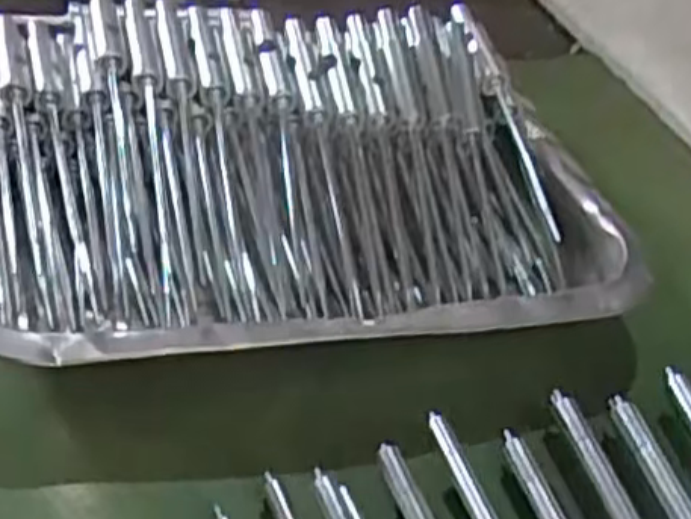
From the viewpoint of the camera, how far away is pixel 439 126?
383mm

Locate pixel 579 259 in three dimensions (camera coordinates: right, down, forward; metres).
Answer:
(0.091, 0.001, 0.390)

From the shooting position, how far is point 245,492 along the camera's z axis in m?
0.303

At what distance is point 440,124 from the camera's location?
0.383 m

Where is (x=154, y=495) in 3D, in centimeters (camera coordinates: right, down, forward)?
(-6.1, 7.4, 29.2)

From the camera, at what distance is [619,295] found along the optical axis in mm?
349

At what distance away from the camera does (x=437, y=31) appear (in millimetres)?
400

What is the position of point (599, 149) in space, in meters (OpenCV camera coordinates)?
(0.115, -0.050, 0.460)

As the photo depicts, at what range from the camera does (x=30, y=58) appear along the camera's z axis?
0.360 meters

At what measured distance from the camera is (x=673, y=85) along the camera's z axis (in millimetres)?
500

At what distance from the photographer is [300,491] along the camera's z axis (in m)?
0.306

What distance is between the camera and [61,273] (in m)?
0.336
